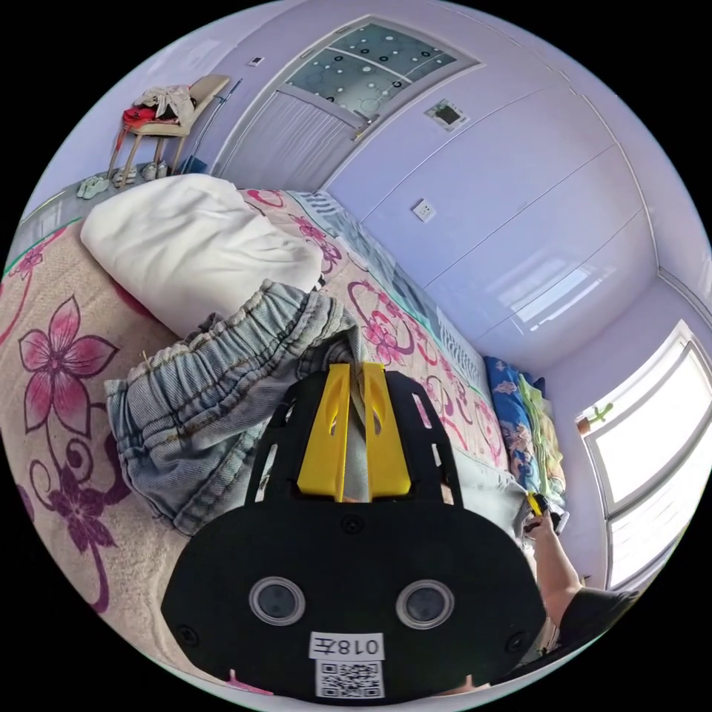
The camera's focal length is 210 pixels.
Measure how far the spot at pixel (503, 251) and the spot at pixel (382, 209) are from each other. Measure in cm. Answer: 90.0 centimeters
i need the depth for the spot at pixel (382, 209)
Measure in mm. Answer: 1170 millimeters
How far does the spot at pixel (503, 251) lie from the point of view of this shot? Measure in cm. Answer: 114.5 centimeters
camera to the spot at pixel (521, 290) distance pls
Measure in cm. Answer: 127.3 centimeters
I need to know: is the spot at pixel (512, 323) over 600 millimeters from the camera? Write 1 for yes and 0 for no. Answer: 1
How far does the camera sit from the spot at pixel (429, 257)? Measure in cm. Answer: 131.0 centimeters
